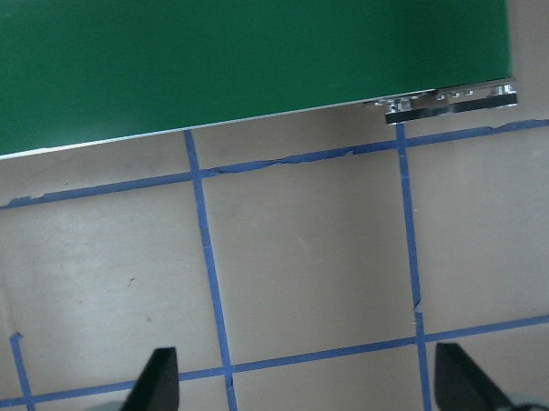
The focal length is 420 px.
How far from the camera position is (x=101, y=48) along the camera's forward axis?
39.3 centimetres

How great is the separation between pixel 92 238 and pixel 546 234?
0.546m

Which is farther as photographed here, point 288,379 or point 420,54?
point 288,379

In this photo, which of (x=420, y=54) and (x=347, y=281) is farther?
(x=347, y=281)

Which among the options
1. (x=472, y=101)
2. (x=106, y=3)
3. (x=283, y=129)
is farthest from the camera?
(x=283, y=129)

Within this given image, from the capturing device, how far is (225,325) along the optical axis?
1.688 ft

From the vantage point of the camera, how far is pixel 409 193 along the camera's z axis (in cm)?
50.0

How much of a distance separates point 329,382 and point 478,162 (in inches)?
12.78

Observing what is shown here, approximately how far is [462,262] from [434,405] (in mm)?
190

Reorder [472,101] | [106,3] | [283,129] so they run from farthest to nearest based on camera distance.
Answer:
[283,129] > [472,101] > [106,3]

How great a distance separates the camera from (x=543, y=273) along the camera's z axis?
519 mm

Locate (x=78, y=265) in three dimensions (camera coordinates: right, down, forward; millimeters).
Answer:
(-232, 71, 498)

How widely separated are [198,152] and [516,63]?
382 mm

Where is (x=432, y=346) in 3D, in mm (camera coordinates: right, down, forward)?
(197, 177, 527)

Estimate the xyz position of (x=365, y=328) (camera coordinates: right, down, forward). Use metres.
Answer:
(0.112, 0.152, 0.521)

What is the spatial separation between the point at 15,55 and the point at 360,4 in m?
0.329

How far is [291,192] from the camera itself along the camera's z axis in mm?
495

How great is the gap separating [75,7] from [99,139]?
122 mm

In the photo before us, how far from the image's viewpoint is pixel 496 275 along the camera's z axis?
517mm

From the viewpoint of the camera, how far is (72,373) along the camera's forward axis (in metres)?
0.517

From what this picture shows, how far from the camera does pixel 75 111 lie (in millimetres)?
400

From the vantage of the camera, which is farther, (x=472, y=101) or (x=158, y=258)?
(x=158, y=258)

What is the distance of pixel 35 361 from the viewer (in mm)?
513
